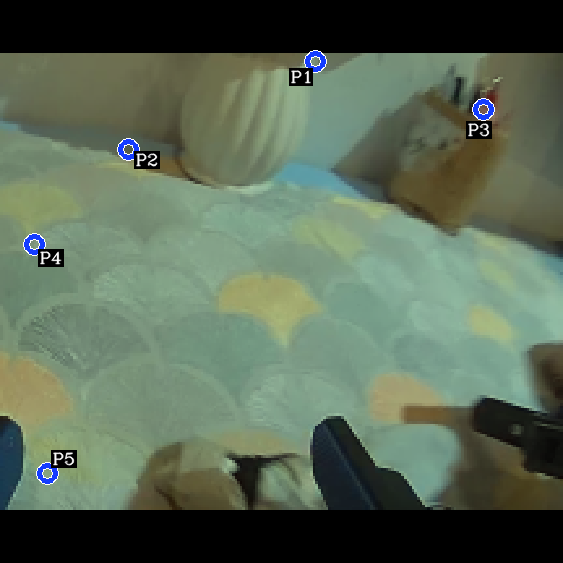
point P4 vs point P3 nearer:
Point P4.
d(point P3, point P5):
43.3 cm.
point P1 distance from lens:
38.5 cm.
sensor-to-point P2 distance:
33.8 cm.
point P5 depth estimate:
13.1 cm.
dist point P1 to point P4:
29.3 cm.
